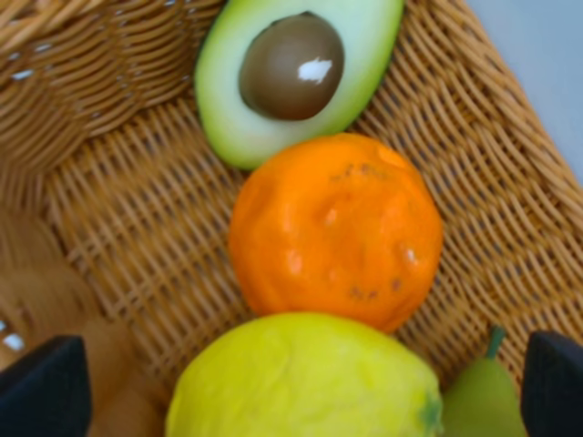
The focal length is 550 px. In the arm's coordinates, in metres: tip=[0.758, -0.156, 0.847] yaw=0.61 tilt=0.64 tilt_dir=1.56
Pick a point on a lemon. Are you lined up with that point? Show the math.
Lemon: at (305, 378)
Going straight down, the gripper lands at: (239, 341)
Gap right in the picture ≈ 0.012 m
Gap up in the picture ≈ -0.009 m
Picture right, in the arm's axes = (cos(yaw), sin(yaw)) = (cos(0.61), sin(0.61)) = (0.820, 0.573)
Picture up, in the arm's axes = (-sin(yaw), cos(yaw)) = (-0.573, 0.820)
Move = gap right · picture right + gap up · picture up = 0.012 · (0.820, 0.573) + (-0.009) · (-0.573, 0.820) = (0.015, -0.001) m
New position = tip + move = (0.758, -0.156) + (0.015, -0.001) = (0.773, -0.157) m
Length of the move = √(0.015² + (-0.001)²) = 0.015 m
Lined up (within 0.02 m)? 0.015 < 0.02, so yes
